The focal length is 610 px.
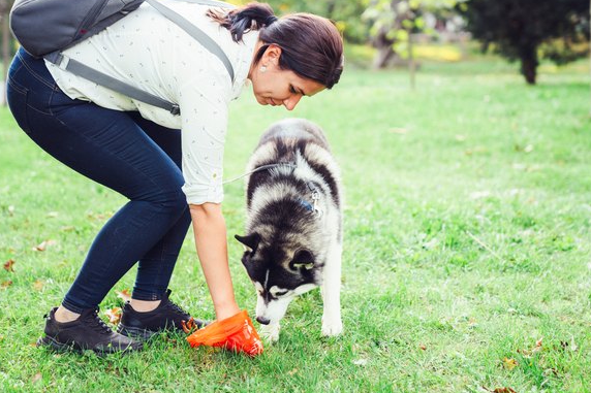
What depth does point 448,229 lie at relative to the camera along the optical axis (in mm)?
4595

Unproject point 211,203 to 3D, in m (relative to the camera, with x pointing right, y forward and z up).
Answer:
(-0.34, 2.49, -0.03)

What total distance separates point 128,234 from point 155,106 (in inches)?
23.1

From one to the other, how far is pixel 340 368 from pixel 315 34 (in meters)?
1.53

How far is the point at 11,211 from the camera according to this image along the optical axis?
5.13 m

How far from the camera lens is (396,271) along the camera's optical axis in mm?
4027

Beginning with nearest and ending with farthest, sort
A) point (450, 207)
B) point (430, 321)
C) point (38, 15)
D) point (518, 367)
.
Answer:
point (38, 15)
point (518, 367)
point (430, 321)
point (450, 207)

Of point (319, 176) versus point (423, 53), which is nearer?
point (319, 176)

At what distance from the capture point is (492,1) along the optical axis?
523 inches

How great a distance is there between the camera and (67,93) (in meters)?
2.51

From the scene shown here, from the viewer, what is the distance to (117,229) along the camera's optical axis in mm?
2708

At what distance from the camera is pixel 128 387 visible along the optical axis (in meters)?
2.67

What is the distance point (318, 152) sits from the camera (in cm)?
386

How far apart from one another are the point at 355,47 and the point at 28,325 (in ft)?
85.6

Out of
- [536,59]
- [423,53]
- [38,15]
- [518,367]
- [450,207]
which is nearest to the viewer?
[38,15]

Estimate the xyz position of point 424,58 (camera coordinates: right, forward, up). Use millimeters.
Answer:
(5454, 25843, 5871)

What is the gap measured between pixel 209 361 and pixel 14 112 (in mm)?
1416

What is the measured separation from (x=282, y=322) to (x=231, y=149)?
472 cm

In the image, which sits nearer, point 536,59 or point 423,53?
point 536,59

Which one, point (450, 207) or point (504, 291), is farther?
point (450, 207)

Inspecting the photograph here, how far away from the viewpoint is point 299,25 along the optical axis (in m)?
2.48

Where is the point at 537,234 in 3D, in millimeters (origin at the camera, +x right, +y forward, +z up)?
(1802, 4554, -284)

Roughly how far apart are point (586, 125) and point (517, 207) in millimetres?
3926
